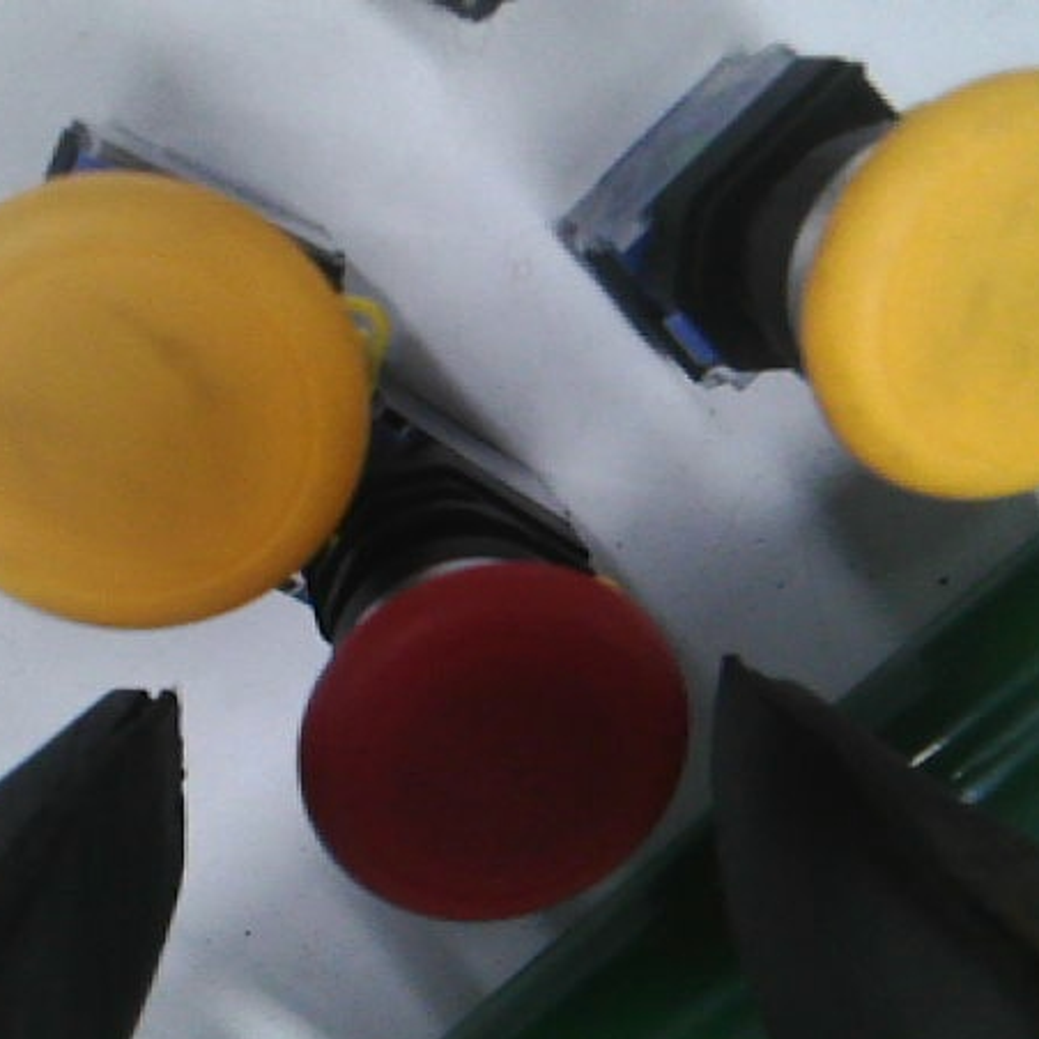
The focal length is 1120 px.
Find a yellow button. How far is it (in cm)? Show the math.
Position in the image: (127, 389)
Endpoints: (126, 173), (126, 624)
Size in pixels = 624 - 173 = 451 px
Actual size: about 3.7 cm
Depth = focal length * actual size / size in pixels = 1120 * 3.7 / 451 = 9.2 cm
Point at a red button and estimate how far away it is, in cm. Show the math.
Position in the image: (495, 752)
Endpoints: (356, 878), (630, 603)
Size in pixels = sqrt((630 - 356)^2 + (878 - 603)^2) = 388 px
Actual size: about 3.8 cm
Depth = focal length * actual size / size in pixels = 1120 * 3.8 / 388 = 11.0 cm
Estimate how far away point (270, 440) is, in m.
0.09
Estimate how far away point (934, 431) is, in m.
0.10
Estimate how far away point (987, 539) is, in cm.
19.9
